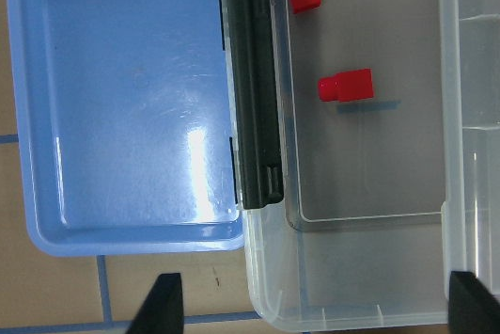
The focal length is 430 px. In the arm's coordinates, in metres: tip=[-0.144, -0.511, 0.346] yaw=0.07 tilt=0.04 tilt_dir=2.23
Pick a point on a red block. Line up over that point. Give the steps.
Red block: pixel (348, 86)
Spot straight below the gripper: (302, 148)
Gap right in the picture: about 0.048 m
Gap up in the picture: about 0.072 m
Picture right, in the arm's axes = (cos(yaw), sin(yaw)) = (cos(0.07), sin(0.07)) = (0.998, 0.070)
Picture up, in the arm's axes = (-sin(yaw), cos(yaw)) = (-0.070, 0.998)
Move = gap right * picture right + gap up * picture up = 0.048 * (0.998, 0.070) + 0.072 * (-0.070, 0.998) = (0.043, 0.075) m
Target = tip + move = (-0.144, -0.511) + (0.043, 0.075) = (-0.101, -0.436) m
Distance to move = sqrt(0.043^2 + 0.075^2) = 0.086 m
Lined up before the move (within 0.02 m)? 0.086 >= 0.02, so no
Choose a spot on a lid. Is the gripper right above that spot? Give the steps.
Lid: pixel (119, 56)
Spot straight below the gripper: (302, 148)
Gap right in the picture: about -0.212 m
Gap up in the picture: about 0.109 m
Picture right, in the arm's axes = (cos(yaw), sin(yaw)) = (cos(0.07), sin(0.07)) = (0.998, 0.070)
Picture up, in the arm's axes = (-sin(yaw), cos(yaw)) = (-0.070, 0.998)
Move = gap right * picture right + gap up * picture up = -0.212 * (0.998, 0.070) + 0.109 * (-0.070, 0.998) = (-0.219, 0.094) m
Target = tip + move = (-0.144, -0.511) + (-0.219, 0.094) = (-0.363, -0.417) m
Distance to move = sqrt((-0.219)^2 + 0.094^2) = 0.238 m
Lined up (within 0.02 m)? 0.238 >= 0.02, so no
